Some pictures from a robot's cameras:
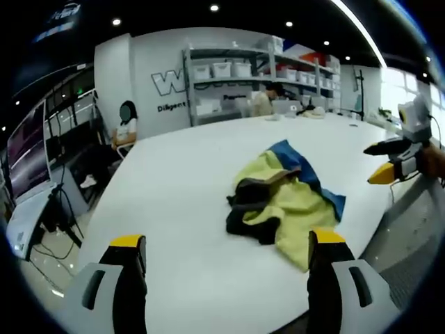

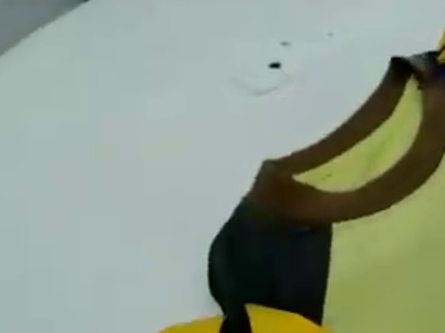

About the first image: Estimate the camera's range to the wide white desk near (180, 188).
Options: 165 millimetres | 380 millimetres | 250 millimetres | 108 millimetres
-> 380 millimetres
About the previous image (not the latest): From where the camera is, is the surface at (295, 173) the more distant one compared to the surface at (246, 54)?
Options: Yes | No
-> No
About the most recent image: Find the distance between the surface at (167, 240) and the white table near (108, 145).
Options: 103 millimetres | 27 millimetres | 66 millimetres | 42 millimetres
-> 103 millimetres
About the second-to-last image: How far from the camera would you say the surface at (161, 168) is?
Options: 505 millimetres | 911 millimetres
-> 505 millimetres
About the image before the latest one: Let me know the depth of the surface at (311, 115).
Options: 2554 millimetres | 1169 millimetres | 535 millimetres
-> 1169 millimetres
